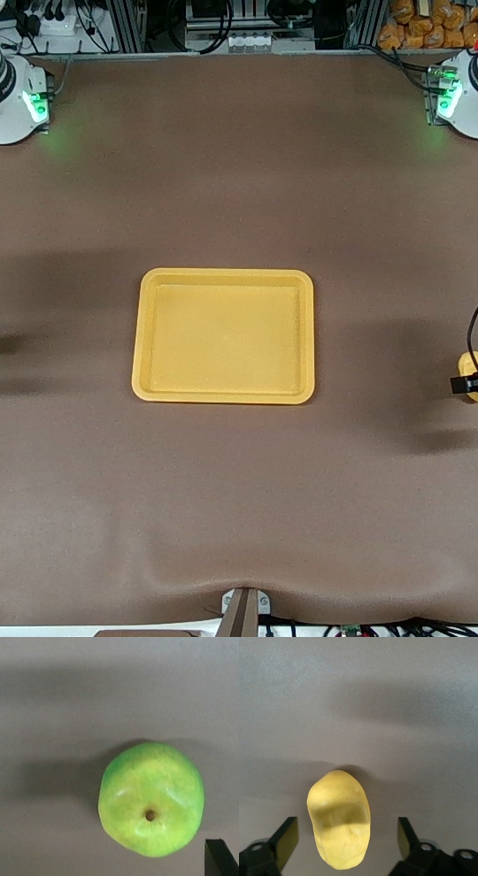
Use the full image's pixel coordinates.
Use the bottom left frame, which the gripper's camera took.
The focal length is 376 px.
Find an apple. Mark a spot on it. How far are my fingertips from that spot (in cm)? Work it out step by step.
Where the fingertips would meet: pixel (95, 847), depth ≈ 16.4 cm
Apple: pixel (152, 799), depth ≈ 25.1 cm
Forward = object depth − fingertip depth = 25.1 − 16.4 = 8.7 cm
Right of the fingertips ≈ 3.3 cm
Down from the fingertips ≈ 0.0 cm
Distance = √(forward² + right² + down²) = √(8.7² + 3.3² + 0.0²) = 9.3 cm
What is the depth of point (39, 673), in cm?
30.6
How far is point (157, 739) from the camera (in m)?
0.31
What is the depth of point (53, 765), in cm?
32.1
